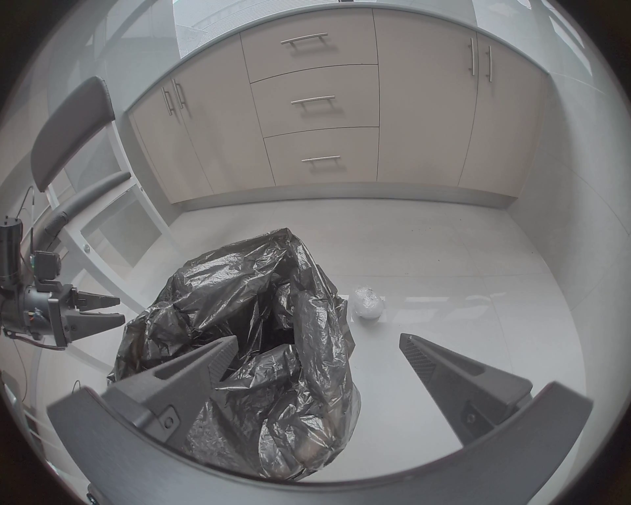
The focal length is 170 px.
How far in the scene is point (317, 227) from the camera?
68.1 centimetres

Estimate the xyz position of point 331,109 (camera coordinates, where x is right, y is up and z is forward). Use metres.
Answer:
(0.057, 0.508, 0.492)

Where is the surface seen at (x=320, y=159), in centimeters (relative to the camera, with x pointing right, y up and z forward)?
(2.2, 37.5, 63.0)

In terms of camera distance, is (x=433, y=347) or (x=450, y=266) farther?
(x=450, y=266)

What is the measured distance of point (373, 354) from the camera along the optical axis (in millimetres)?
336

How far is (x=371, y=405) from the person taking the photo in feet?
0.85

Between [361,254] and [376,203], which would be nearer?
[361,254]

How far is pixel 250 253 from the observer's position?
18.4 cm

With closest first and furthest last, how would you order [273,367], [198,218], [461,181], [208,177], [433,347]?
[433,347] → [273,367] → [461,181] → [208,177] → [198,218]

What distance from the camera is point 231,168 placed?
0.71 metres

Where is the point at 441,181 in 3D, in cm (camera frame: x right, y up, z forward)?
(54.5, 30.8, 59.8)

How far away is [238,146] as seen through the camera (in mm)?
629

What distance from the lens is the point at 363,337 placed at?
0.37m

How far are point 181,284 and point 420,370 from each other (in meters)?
0.22

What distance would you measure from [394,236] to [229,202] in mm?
905

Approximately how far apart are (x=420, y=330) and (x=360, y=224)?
17.27 inches

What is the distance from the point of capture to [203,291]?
0.15m

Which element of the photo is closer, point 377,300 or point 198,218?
point 377,300

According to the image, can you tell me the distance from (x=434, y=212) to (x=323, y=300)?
2.578 ft

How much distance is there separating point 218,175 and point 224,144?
17.3 cm

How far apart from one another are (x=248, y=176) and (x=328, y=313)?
80.5 centimetres

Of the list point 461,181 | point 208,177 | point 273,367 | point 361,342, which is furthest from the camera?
point 208,177

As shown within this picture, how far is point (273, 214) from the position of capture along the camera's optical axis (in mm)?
796
